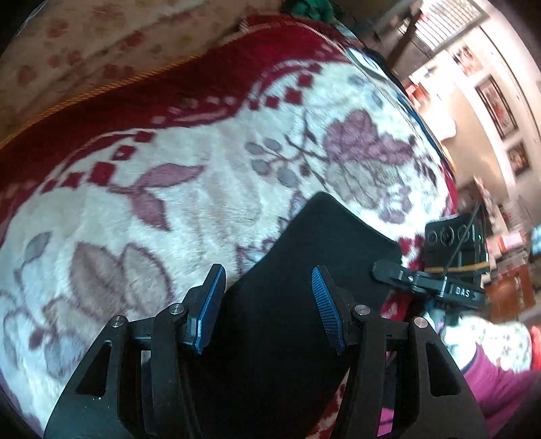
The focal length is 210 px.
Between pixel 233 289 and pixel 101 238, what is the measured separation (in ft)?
0.333

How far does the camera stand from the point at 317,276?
11.5cm

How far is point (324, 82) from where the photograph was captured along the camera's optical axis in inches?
9.70

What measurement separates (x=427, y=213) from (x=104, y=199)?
0.391 m

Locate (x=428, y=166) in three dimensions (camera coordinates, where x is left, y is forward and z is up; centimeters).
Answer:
(-25.3, 24.7, 8.6)

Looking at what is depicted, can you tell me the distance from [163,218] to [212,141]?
0.341 ft

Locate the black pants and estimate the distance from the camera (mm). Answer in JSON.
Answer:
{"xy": [304, 270], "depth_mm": 159}

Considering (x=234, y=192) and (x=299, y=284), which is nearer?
(x=299, y=284)

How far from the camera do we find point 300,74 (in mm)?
247

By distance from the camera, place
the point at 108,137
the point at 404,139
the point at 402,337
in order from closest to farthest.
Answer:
1. the point at 402,337
2. the point at 108,137
3. the point at 404,139

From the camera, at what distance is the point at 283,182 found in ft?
0.710

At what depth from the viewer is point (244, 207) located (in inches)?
7.01

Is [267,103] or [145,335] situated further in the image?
[267,103]

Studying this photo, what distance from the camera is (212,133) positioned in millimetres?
209

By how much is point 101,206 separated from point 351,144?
294 mm

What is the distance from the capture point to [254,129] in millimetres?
251

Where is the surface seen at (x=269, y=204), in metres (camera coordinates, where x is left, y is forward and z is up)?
(-0.002, 0.193, 0.015)

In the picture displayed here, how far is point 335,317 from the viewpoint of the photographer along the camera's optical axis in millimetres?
77
